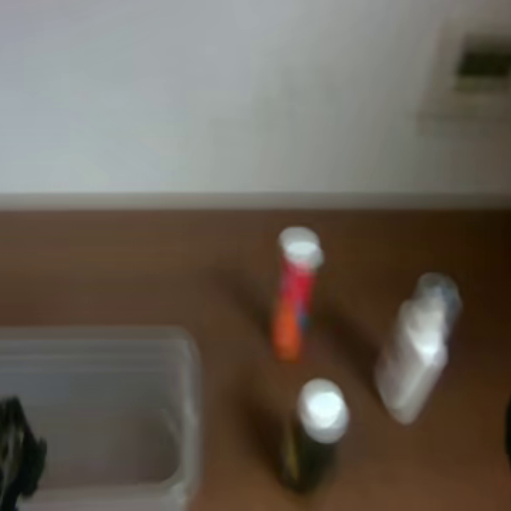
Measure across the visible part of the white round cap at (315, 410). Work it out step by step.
True size ~ 3.4 cm
Edges: (298, 410), (347, 410)
Apparent size = 347 - 298 = 49 px
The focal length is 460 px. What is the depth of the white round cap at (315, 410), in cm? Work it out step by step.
Depth = focal length * true size / apparent size = 460 * 3.4 / 49 = 31.9 cm
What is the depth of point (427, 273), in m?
0.605
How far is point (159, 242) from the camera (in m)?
0.614
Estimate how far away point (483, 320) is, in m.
0.547
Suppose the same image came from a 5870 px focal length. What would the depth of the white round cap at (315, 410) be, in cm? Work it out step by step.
Depth = focal length * true size / apparent size = 5870 * 3.4 / 49 = 407.3 cm
